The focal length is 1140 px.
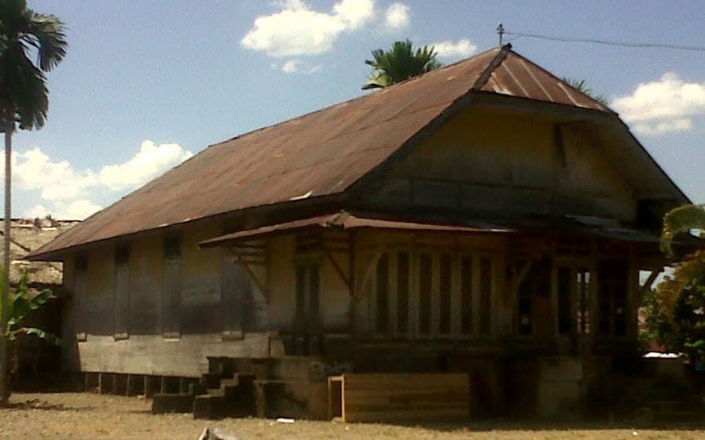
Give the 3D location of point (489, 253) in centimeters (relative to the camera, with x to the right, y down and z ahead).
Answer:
(232, 57, 1938)

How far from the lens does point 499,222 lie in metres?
19.1

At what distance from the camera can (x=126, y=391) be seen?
26.0 metres

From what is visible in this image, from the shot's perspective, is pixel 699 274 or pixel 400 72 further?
pixel 400 72

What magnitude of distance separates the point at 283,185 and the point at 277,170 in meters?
1.86

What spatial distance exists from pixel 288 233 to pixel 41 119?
788 centimetres

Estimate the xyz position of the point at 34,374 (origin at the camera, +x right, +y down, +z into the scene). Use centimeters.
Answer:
(-809, 393, 2911)

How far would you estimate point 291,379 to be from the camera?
17672mm

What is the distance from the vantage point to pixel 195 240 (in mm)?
22672

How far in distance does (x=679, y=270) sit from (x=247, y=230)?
24.4 ft

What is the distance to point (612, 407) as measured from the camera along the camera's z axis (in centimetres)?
1825

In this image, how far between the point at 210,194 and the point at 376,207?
5585 millimetres

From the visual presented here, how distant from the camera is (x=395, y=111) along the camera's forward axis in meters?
20.4

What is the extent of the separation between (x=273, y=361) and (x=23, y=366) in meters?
13.3

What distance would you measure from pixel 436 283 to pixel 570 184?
4.01 metres

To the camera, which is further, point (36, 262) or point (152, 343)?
point (36, 262)

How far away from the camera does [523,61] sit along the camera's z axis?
69.4ft

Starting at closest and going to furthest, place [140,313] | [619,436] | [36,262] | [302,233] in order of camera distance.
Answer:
[619,436] → [302,233] → [140,313] → [36,262]

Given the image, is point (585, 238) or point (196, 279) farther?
point (196, 279)

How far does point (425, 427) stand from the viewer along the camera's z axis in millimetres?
15680

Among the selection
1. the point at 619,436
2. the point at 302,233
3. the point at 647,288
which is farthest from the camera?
the point at 647,288

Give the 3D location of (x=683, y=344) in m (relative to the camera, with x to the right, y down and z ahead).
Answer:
(6.56, 2.46, 22.64)

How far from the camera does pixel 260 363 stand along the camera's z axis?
18.2 meters
